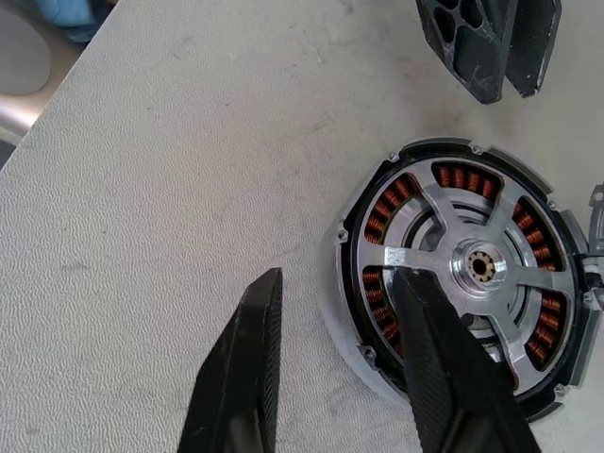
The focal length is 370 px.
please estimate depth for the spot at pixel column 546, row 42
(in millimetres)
About 121 mm.
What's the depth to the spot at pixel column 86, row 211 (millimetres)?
126 mm, roughly.
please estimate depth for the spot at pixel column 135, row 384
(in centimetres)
Depth: 11.5 cm.
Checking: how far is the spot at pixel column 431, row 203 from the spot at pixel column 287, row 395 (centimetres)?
Approximately 7.8 cm.
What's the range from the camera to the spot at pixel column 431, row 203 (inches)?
Maybe 4.7 in.
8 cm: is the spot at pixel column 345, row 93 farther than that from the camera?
Yes
